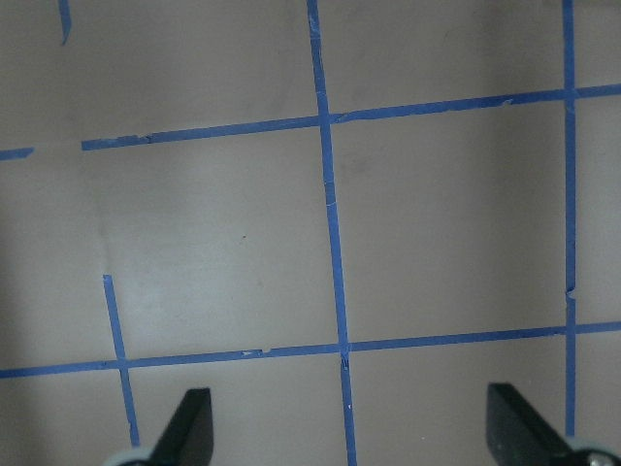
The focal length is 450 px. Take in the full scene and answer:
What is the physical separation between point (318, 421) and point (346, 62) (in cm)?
37.9

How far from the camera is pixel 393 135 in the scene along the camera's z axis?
445mm

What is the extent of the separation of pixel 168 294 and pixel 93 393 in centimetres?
14.9

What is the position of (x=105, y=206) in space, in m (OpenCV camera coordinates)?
(-0.216, -0.028, 0.471)

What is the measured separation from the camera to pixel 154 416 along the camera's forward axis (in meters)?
0.508

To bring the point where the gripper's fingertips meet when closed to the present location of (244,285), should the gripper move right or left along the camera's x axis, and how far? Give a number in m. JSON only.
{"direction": "left", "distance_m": 0.084}

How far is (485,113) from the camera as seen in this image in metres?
0.437

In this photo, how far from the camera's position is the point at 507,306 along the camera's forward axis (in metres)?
0.468

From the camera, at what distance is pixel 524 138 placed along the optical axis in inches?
17.29

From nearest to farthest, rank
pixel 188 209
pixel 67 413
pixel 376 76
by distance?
pixel 376 76
pixel 188 209
pixel 67 413

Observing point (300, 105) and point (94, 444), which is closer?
point (300, 105)

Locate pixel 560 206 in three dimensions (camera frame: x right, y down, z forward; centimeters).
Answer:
(24.6, -2.7, 44.8)

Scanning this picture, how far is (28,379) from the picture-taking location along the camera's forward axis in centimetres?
50.8

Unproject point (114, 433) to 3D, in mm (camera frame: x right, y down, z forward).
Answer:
(-227, 229, 514)

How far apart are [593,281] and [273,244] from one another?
32.9cm

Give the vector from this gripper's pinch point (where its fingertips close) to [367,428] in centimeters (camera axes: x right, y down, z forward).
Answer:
(4.9, 15.8, 33.8)

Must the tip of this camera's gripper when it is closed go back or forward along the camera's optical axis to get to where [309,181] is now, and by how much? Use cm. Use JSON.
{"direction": "forward", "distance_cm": 29.6}

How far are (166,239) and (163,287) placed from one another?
53mm

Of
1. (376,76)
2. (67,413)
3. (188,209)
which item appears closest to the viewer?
(376,76)

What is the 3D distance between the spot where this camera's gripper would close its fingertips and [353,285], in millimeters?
314

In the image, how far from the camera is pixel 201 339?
490 mm

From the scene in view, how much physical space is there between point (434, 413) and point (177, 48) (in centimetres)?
46.3

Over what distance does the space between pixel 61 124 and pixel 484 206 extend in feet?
1.432

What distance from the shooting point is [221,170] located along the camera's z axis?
1.506ft

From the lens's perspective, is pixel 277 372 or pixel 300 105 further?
pixel 277 372

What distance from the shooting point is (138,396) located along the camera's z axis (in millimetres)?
505

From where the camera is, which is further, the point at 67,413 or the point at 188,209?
the point at 67,413
